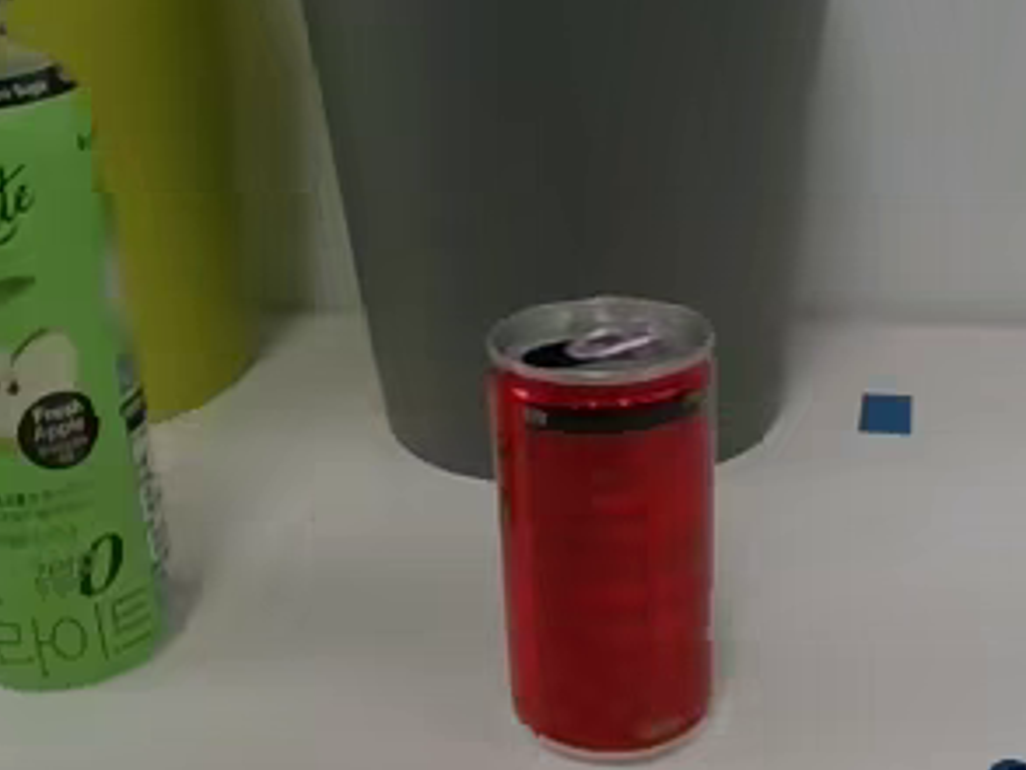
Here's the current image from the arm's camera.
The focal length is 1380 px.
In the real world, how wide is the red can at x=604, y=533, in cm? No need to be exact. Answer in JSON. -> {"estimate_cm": 5}
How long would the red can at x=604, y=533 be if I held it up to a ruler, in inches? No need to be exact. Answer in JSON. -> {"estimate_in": 4}
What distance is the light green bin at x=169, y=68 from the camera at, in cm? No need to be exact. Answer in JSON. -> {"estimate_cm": 53}
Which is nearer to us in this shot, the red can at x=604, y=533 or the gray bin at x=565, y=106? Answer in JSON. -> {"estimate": "red can"}
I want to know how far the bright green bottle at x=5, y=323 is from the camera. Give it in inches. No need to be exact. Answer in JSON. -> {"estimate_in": 14}
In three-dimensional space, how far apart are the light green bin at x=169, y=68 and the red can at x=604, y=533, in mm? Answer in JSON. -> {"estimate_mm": 302}
